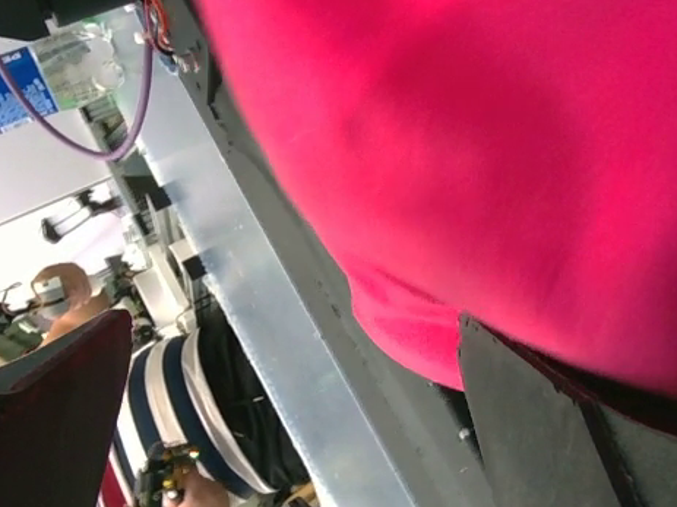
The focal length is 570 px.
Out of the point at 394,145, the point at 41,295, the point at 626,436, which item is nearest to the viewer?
the point at 626,436

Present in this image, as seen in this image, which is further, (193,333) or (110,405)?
(193,333)

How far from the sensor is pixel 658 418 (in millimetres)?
82

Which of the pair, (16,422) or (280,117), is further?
(280,117)

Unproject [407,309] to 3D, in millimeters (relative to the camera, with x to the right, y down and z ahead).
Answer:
(18, 15, 159)

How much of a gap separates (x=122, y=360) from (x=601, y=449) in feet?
0.344

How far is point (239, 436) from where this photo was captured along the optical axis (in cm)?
104.0

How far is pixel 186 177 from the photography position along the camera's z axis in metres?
0.565

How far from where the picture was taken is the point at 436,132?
0.106m

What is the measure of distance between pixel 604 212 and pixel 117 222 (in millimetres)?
3177

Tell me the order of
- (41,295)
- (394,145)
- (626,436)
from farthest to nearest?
1. (41,295)
2. (394,145)
3. (626,436)

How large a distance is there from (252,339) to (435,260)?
55.4cm

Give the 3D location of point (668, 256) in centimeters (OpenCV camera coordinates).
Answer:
(4.6, 0.0, 8.3)

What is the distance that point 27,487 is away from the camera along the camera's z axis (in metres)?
0.089

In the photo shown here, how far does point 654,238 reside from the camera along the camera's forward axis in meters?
0.084

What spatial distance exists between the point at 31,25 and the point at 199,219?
0.325 m

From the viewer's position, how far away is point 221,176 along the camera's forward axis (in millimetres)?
419

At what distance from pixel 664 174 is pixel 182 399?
3.424ft

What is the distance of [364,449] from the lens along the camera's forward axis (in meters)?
0.411

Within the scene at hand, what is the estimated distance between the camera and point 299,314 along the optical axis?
15.72 inches

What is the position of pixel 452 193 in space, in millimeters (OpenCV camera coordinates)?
(21, -11, 108)

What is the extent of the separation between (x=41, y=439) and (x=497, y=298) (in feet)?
0.280
